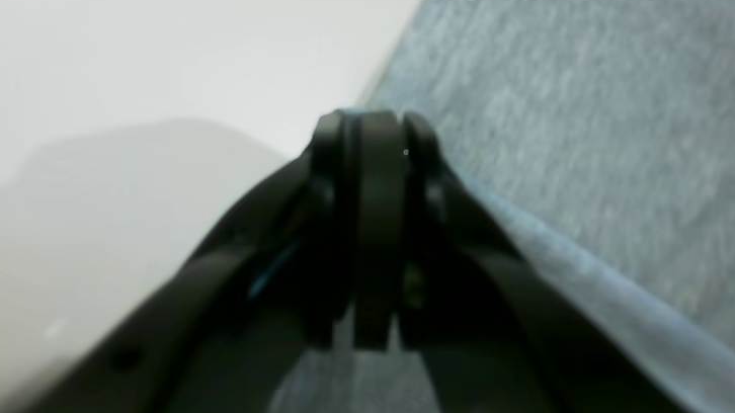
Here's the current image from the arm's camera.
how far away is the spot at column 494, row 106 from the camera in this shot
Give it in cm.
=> 20.8
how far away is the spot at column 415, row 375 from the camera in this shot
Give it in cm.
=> 18.9
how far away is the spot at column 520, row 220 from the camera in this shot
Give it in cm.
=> 21.4
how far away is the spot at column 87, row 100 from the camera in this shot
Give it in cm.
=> 14.4
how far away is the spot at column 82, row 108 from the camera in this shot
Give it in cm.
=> 14.3
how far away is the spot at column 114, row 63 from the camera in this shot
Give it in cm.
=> 14.7
